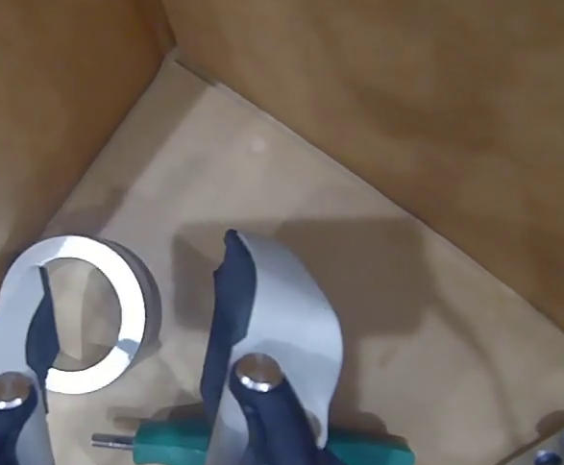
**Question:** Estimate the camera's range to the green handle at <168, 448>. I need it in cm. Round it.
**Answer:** About 13 cm.

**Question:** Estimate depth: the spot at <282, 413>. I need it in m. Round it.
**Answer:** About 0.08 m.

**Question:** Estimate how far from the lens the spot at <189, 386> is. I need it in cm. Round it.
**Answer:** About 15 cm.

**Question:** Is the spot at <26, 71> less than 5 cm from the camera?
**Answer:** No.

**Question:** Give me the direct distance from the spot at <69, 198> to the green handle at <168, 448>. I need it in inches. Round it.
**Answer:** About 4 in.

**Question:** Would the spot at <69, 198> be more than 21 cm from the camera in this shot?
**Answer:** No.

